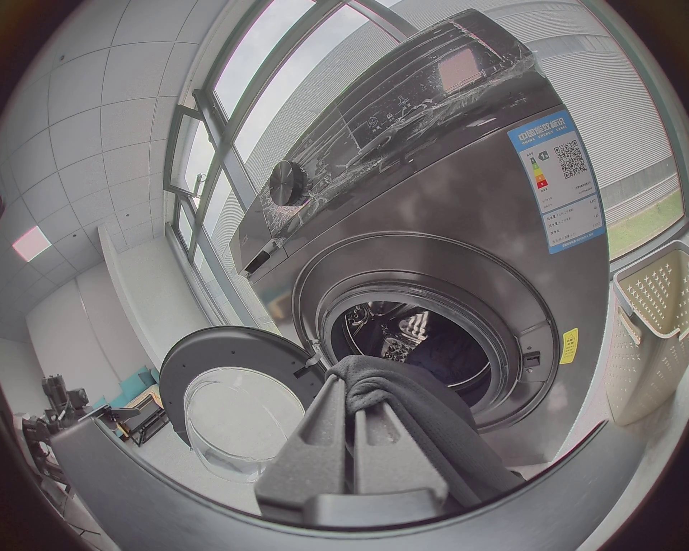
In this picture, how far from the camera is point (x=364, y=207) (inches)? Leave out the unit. 7.5
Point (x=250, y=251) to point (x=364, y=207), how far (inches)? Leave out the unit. 10.1
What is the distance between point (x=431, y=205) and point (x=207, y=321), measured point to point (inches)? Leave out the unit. 159.9
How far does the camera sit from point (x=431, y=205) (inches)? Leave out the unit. 6.1
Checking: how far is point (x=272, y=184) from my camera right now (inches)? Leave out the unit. 9.1
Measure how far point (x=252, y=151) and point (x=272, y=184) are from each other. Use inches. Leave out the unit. 58.6
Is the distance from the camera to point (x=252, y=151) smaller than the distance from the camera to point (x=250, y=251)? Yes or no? No.
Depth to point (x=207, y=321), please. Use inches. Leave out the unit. 119.2
